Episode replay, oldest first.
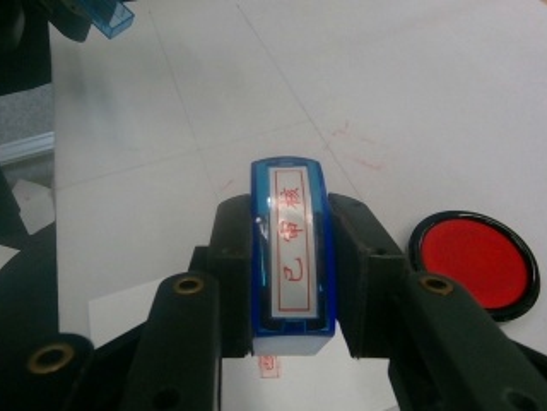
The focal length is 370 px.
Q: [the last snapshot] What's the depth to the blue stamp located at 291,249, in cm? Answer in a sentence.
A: Along the camera's viewing axis, the blue stamp located at 291,249 is 8.7 centimeters out.
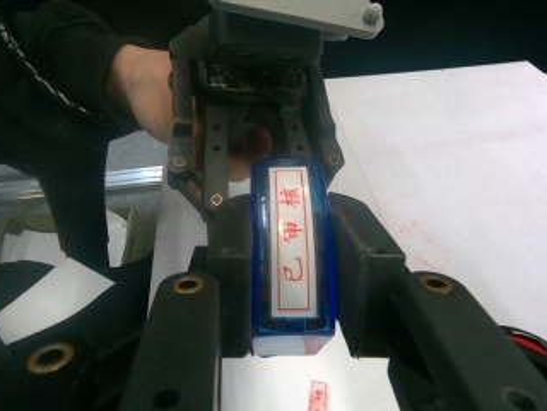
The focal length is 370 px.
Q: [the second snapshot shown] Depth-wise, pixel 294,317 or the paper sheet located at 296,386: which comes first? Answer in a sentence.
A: Depth-wise, of pixel 294,317 and the paper sheet located at 296,386, the nearer is pixel 294,317.
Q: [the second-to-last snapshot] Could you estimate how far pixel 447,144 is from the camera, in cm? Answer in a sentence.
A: Seen from the camera, pixel 447,144 lies at a depth of 28.3 centimeters.
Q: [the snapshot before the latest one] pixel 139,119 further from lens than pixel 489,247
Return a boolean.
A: true
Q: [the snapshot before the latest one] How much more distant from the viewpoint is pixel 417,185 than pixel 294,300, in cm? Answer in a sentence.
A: The camera's distance to pixel 417,185 is greater than its distance to pixel 294,300 by 17.6 centimeters.
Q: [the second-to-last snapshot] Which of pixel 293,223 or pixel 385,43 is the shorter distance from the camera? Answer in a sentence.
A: Looking at pixel 293,223 and pixel 385,43, what sits nearer the lens is pixel 293,223.
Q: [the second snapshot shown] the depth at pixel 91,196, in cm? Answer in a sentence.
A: The distance from the camera to pixel 91,196 is 44.6 centimeters.
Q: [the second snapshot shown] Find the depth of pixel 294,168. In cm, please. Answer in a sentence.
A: In camera coordinates, pixel 294,168 has a depth of 9.6 centimeters.
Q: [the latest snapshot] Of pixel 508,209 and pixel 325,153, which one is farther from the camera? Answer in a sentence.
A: Looking at pixel 325,153 and pixel 508,209, the one further back is pixel 508,209.
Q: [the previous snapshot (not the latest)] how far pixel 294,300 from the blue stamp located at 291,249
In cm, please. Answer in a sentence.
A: Pixel 294,300 and the blue stamp located at 291,249 sit about 1.2 centimeters from each other.
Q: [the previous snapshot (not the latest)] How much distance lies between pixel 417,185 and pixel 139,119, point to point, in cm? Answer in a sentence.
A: The Euclidean distance from pixel 417,185 to pixel 139,119 measures 22.0 centimeters.
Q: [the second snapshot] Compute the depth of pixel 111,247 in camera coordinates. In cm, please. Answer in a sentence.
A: The camera is separated from pixel 111,247 by 102.7 centimeters.
